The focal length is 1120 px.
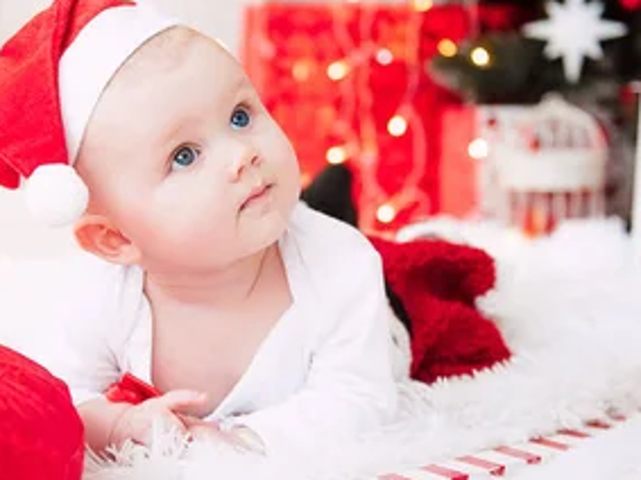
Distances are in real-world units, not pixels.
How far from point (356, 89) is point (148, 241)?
135 centimetres

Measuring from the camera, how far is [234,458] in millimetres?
791

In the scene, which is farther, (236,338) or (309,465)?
(236,338)

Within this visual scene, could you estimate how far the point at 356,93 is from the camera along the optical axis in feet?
7.07

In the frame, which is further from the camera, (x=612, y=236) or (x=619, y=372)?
(x=612, y=236)

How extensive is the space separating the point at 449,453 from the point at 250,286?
0.21 metres

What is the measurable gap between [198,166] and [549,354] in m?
0.51

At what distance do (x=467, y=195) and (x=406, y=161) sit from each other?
0.14m

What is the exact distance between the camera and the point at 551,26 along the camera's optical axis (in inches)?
81.6

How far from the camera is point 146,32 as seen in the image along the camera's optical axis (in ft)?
2.74

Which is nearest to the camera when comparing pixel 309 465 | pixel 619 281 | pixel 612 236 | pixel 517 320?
pixel 309 465

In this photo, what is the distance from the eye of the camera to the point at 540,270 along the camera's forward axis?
1.69 metres

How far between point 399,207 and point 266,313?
4.31 ft

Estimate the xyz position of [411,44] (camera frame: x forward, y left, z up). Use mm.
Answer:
(2188, -172, 377)

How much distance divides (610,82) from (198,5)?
784 mm

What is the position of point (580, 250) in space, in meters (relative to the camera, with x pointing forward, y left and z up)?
(1.85, -0.41, -0.02)

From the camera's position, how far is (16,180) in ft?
2.83

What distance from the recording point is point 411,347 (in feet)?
3.68

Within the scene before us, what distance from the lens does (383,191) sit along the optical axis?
7.26 feet

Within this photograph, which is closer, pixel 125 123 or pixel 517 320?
pixel 125 123

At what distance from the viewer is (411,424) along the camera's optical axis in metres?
0.92

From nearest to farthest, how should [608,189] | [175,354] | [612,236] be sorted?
1. [175,354]
2. [612,236]
3. [608,189]

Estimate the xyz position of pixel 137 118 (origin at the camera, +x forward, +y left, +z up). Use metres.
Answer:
(0.81, 0.13, 0.09)
